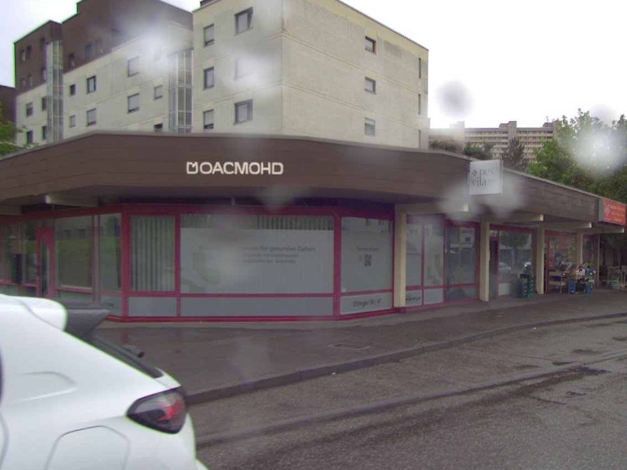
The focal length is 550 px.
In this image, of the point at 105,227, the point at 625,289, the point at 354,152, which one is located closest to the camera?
the point at 354,152

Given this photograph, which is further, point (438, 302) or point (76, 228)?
point (438, 302)

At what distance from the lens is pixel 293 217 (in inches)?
537

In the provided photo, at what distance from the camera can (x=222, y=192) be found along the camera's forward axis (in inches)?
522

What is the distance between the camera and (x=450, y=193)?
12.9 meters

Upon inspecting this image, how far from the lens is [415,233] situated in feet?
58.1

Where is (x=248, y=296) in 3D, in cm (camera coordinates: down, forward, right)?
(144, 1339, -154)

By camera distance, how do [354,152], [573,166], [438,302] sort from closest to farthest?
[354,152]
[438,302]
[573,166]

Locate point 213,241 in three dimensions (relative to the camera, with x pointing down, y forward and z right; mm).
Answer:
(166, 13434, -2355)

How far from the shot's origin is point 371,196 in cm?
1374

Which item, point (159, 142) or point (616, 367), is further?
point (159, 142)

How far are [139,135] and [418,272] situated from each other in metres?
8.18

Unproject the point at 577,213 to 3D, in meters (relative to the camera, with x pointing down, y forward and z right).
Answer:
(-0.79, 19.33, 9.67)

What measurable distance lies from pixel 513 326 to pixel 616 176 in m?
23.7

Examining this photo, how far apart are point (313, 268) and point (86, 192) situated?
5793 millimetres

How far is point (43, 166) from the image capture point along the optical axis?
13639 mm

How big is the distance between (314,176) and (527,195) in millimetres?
7583

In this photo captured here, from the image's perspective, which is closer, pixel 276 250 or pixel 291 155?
pixel 291 155

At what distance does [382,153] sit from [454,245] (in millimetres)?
6588

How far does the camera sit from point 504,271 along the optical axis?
66.4 ft

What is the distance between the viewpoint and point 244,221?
614 inches

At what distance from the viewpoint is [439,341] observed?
32.0 feet

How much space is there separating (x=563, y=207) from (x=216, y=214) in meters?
11.7
